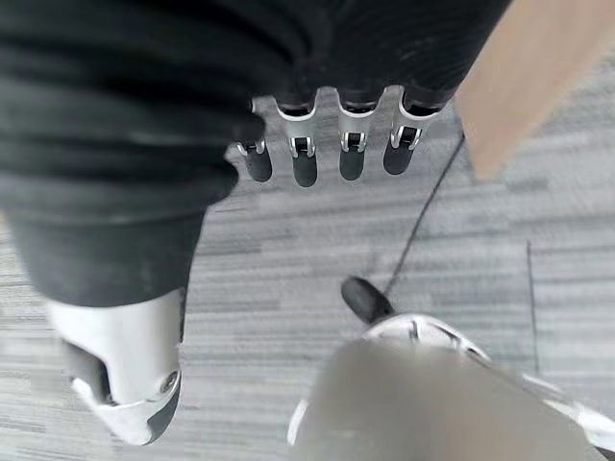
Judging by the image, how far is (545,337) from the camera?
0.548 meters

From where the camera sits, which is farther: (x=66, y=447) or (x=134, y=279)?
(x=66, y=447)

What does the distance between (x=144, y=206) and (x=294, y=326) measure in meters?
0.637

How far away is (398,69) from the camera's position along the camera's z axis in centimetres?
8.4

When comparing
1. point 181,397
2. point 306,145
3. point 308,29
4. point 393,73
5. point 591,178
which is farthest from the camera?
point 181,397

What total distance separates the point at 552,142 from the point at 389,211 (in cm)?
31.6

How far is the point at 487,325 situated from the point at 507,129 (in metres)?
0.359

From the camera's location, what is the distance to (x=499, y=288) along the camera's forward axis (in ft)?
1.865

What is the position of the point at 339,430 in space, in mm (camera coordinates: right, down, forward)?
(22, 87, 140)

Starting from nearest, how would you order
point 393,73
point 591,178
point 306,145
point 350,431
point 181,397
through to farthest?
point 393,73 < point 350,431 < point 306,145 < point 591,178 < point 181,397

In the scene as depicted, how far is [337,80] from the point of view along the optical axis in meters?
0.086

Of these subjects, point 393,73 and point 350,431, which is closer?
point 393,73

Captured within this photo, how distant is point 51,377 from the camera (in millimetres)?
817

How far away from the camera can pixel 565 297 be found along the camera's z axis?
541 mm

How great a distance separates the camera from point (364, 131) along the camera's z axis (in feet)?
0.540

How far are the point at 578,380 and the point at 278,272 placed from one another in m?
0.599

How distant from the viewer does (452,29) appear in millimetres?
70

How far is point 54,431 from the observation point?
0.810m

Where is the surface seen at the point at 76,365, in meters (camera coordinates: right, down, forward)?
(-0.055, 0.031, 0.076)

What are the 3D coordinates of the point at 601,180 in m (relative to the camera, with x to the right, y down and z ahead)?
(0.560, -0.118, 0.537)

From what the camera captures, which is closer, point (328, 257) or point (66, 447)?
point (328, 257)

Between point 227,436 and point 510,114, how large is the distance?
2.684ft

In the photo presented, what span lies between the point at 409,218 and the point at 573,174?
0.969ft
